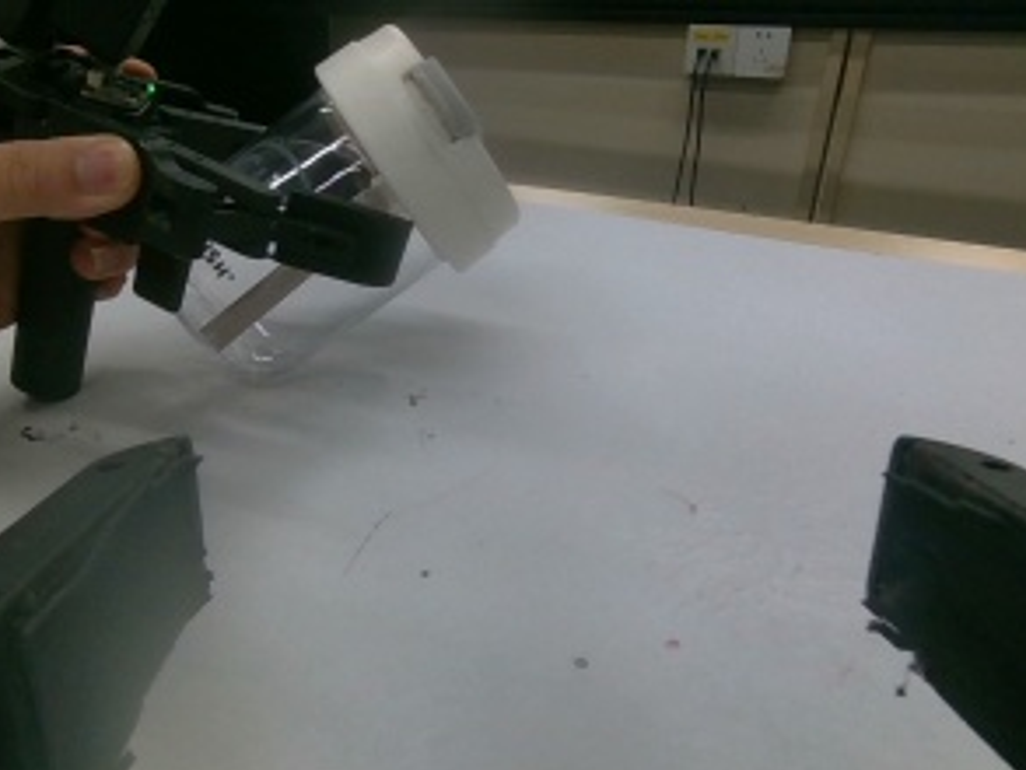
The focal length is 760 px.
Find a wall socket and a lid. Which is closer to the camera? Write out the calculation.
Wall socket: at (751, 47), depth ≈ 131.6 cm
Lid: at (404, 113), depth ≈ 23.3 cm
Comparison: 23.3 < 131.6
Closer: lid
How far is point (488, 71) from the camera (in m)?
1.53
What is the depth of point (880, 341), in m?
0.30
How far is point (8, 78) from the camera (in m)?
0.21
